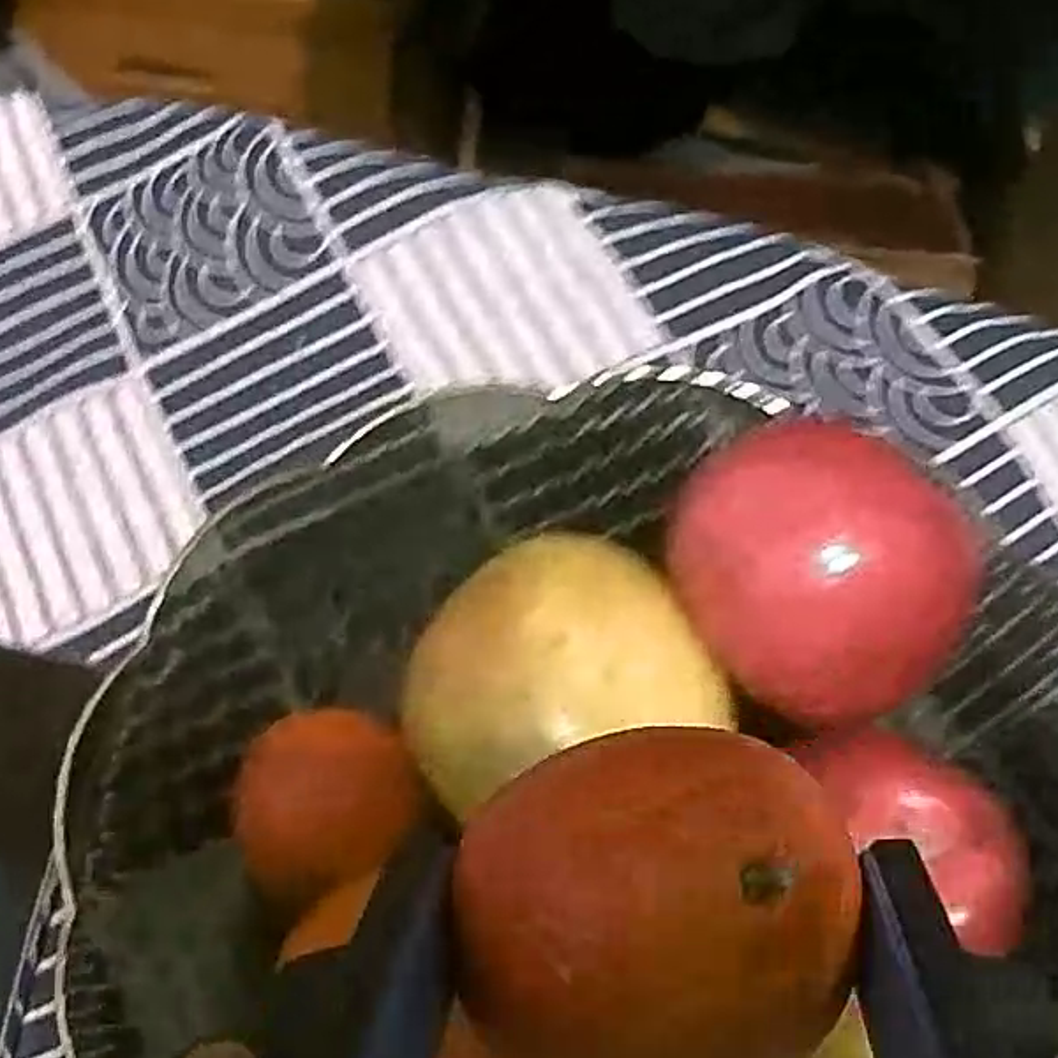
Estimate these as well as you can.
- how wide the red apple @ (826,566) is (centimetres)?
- 6.9 cm.
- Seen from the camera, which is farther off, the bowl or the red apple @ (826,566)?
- The bowl.
